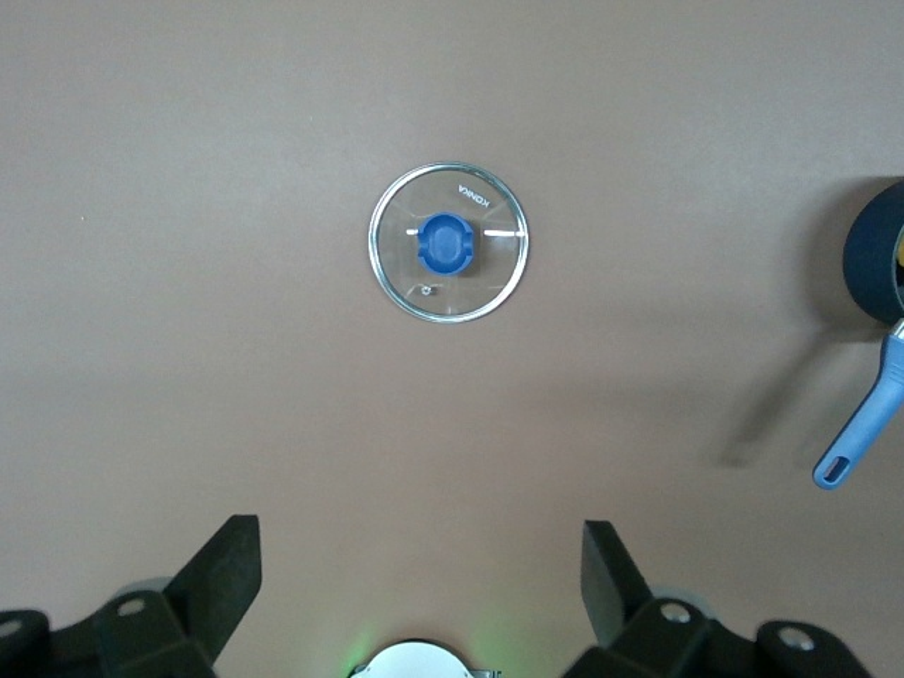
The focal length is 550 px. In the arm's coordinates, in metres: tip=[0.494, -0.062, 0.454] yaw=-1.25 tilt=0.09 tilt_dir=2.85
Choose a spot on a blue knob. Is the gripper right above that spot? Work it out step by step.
Blue knob: pixel (444, 233)
Going straight down, the gripper lands at: (469, 332)
Offset right in the image ≈ -0.021 m
Offset up in the image ≈ 0.108 m
Image right, in the arm's axes = (cos(yaw), sin(yaw)) = (cos(-1.25), sin(-1.25)) = (0.315, -0.949)
Image up, in the arm's axes = (-sin(yaw), cos(yaw)) = (0.949, 0.315)
Move = offset right · image right + offset up · image up = -0.021 · (0.315, -0.949) + 0.108 · (0.949, 0.315) = (0.096, 0.054) m
Target = tip + move = (0.494, -0.062) + (0.096, 0.054) = (0.590, -0.008) m
Length of the move = √(0.096² + 0.054²) = 0.110 m
Lined up (within 0.02 m)? 0.110 ≥ 0.02, so no
